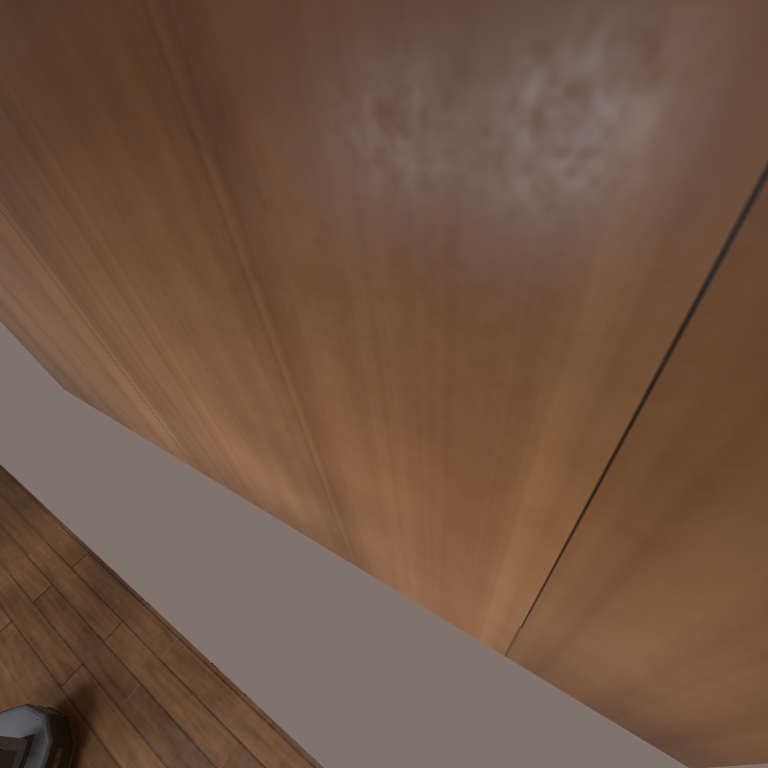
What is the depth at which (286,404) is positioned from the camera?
1.624 metres

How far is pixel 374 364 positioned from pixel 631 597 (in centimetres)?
113.7

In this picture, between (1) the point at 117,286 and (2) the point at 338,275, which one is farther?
(1) the point at 117,286

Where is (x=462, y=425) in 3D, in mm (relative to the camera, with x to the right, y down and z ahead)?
(236, 125, 1097)

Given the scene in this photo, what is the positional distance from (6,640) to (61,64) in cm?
356.5

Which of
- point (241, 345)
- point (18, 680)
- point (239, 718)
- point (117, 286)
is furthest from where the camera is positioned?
point (18, 680)

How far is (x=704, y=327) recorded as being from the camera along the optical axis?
0.617 meters

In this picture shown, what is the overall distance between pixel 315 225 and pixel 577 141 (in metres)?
0.588

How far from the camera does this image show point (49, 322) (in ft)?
9.534

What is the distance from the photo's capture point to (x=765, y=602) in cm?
91.9

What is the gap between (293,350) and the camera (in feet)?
4.332

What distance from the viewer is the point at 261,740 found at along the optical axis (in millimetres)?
2055

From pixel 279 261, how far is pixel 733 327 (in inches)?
40.48

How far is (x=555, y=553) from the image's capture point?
49.76 inches

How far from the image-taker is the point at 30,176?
5.026ft

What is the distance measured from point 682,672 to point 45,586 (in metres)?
4.024

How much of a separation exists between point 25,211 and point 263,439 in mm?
1605

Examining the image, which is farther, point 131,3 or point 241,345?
point 241,345

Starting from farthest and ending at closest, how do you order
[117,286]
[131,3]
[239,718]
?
1. [239,718]
2. [117,286]
3. [131,3]

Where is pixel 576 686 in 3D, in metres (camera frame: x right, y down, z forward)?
(1.021, 1.605, 1.933)

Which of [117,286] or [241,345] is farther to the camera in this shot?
[117,286]

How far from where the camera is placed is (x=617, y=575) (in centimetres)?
116.1

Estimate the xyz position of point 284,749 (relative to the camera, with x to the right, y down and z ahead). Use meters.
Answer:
(-0.551, 2.025, 2.019)
